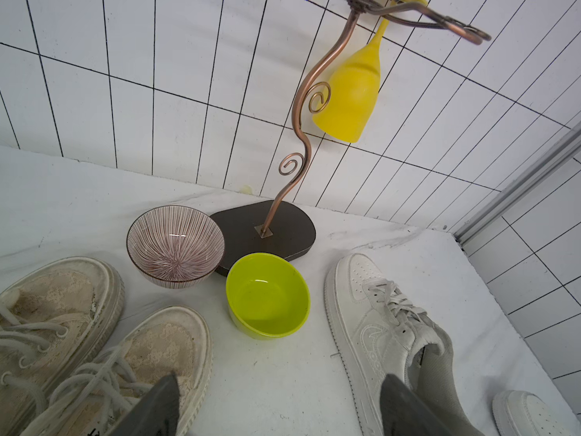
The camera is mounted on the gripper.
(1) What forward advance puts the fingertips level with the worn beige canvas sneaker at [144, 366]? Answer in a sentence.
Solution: To be level with the worn beige canvas sneaker at [144, 366], the gripper must still advance 10.1 centimeters.
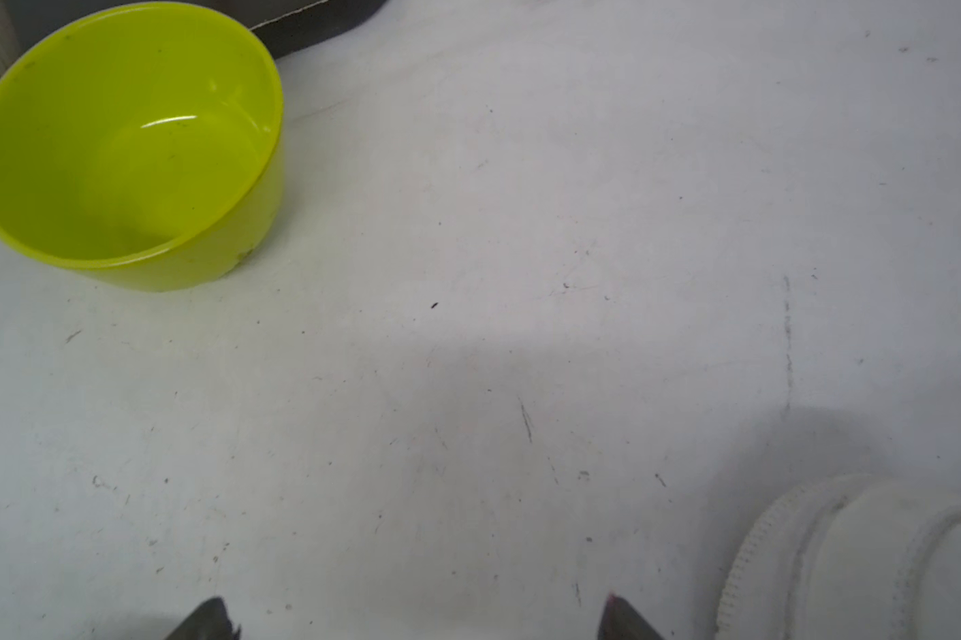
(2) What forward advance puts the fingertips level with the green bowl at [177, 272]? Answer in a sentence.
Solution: To be level with the green bowl at [177, 272], the gripper must still advance 10.1 centimeters.
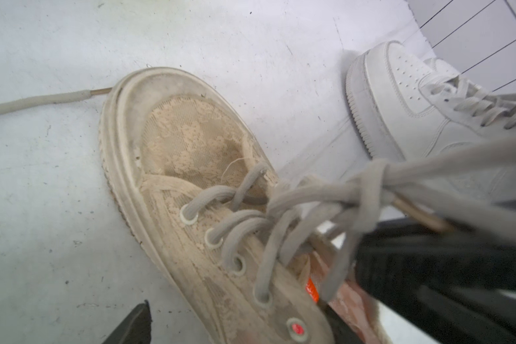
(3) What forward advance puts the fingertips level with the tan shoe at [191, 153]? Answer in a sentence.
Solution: To be level with the tan shoe at [191, 153], the gripper must still advance 6.2 centimeters.
